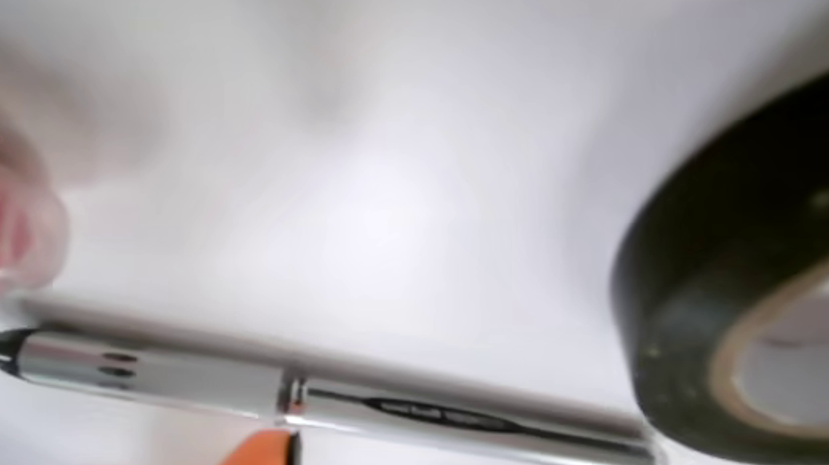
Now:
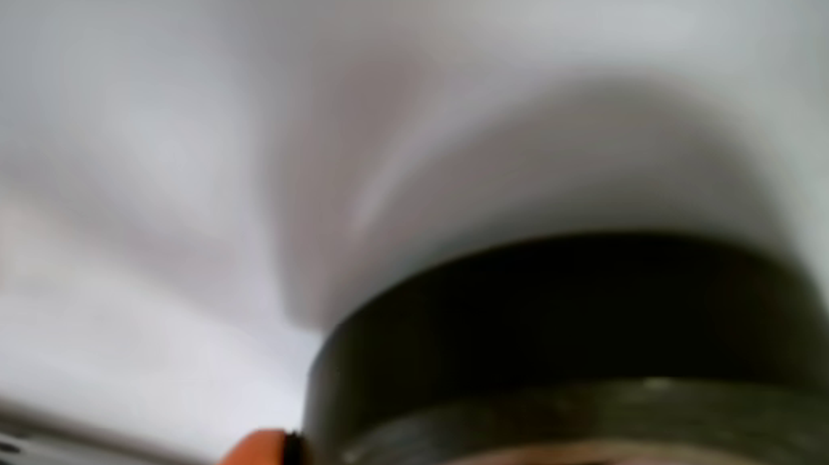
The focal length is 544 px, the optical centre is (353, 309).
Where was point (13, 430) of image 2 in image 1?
[128, 345]
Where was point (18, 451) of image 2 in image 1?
[136, 360]
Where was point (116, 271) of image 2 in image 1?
[203, 124]
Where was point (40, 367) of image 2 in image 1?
[146, 267]
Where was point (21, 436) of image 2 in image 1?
[137, 349]
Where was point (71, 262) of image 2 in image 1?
[160, 122]
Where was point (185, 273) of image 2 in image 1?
[268, 108]
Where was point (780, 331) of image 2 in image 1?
out of view
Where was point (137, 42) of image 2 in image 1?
out of view
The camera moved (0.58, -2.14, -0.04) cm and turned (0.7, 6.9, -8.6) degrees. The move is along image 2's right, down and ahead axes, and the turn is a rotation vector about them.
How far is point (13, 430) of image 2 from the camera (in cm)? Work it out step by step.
In image 1: (128, 345)
Lens distortion: small
Without the rotation = (128, 345) rotated by (-0.7, -6.9, 8.6) degrees = (43, 313)
Disparity in y = 313 − 430 = -117 px
Pixels from centre = 313 − 309 = 4 px
Depth = (focal length × move down − pixels from centre × move ahead) / disparity = (544 × (-2.14) − 4 × (-0.04)) / (-117) = (-1164.16 − (-0.16)) / (-117) = -1164 / (-117) = 9.9 cm
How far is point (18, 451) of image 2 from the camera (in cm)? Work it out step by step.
In image 1: (136, 360)
Lens distortion: small
Without the rotation = (136, 360) rotated by (-0.7, -6.9, 8.6) degrees = (50, 330)
Disparity in y = 330 − 451 = -121 px
Pixels from centre = 330 − 309 = 21 px
Depth = (focal length × move down − pixels from centre × move ahead) / disparity = (544 × (-2.14) − 21 × (-0.04)) / (-121) = (-1164.16 − (-0.84)) / (-121) = -1163.32 / (-121) = 9.6 cm
